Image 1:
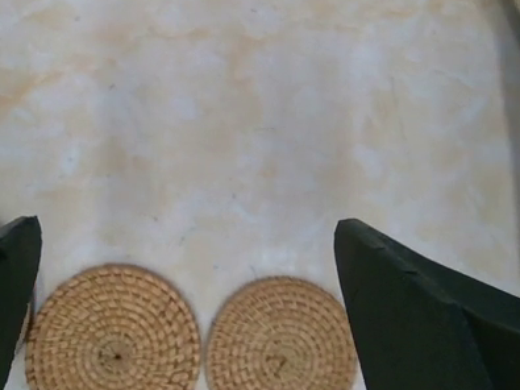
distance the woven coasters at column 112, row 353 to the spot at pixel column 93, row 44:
19.7 centimeters.
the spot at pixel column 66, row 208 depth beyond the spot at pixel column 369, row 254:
19.8 centimeters.
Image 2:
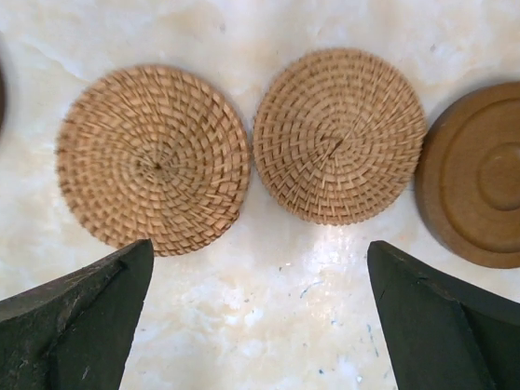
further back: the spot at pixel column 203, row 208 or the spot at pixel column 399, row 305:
The spot at pixel column 203, row 208.
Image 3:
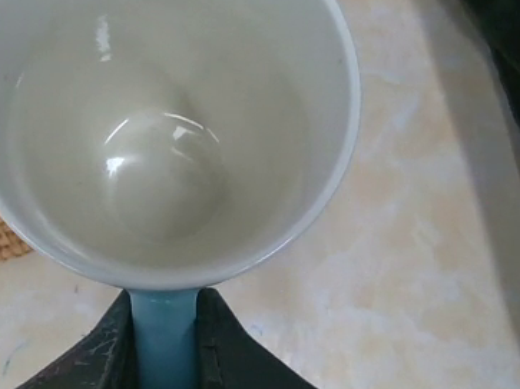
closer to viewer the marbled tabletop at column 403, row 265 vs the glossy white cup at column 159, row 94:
The glossy white cup.
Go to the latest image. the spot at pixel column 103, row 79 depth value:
14.3 centimeters.
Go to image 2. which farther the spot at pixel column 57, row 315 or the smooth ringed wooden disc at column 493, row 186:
The smooth ringed wooden disc at column 493, row 186.
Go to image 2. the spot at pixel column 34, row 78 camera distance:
19.9 centimeters.
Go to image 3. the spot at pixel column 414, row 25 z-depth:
30.6 centimeters.
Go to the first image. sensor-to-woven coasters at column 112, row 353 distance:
31.7 centimeters.
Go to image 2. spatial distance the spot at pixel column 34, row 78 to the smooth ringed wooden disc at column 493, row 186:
26.7 centimeters.
